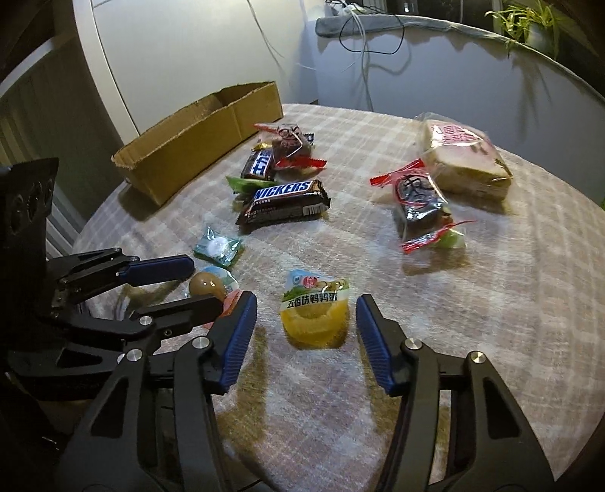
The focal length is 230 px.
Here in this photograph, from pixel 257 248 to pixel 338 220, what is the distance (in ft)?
0.219

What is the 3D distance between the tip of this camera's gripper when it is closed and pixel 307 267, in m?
0.033

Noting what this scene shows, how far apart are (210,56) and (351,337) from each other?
1.968 ft

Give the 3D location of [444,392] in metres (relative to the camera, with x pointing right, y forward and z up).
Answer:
(0.076, 0.089, -0.082)

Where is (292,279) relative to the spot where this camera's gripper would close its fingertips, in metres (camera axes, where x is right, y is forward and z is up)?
(-0.008, 0.008, 0.013)

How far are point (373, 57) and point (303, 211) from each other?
0.666m

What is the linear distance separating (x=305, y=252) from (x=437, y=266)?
0.094 m

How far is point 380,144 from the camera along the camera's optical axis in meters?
0.248

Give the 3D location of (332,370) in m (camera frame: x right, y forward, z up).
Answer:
(0.015, 0.111, -0.070)

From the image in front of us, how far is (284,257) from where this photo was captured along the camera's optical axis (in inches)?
6.50

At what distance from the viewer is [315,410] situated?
9.8 cm

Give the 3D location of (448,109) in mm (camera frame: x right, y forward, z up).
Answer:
(423, 507, 380)

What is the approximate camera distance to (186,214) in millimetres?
219

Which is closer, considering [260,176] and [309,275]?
[309,275]

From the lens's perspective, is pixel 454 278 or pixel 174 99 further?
pixel 174 99

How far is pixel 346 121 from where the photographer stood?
0.982ft

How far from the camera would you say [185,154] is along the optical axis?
9.34 inches

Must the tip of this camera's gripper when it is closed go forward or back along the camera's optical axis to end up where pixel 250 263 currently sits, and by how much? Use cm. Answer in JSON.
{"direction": "forward", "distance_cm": 3.7}

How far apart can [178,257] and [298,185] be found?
4.31 inches

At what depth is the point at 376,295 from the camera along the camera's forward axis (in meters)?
0.136

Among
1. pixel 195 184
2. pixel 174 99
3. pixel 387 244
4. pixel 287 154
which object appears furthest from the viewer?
pixel 174 99

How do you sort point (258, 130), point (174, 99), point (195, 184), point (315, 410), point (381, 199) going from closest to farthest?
point (315, 410) < point (381, 199) < point (195, 184) < point (258, 130) < point (174, 99)

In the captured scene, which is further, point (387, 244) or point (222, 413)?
point (387, 244)

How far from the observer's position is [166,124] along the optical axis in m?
0.332

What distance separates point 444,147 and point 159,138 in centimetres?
42.8

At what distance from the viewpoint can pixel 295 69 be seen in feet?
1.994

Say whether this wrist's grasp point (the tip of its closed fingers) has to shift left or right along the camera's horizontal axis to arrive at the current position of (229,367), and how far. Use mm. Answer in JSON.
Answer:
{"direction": "left", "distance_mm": 27}
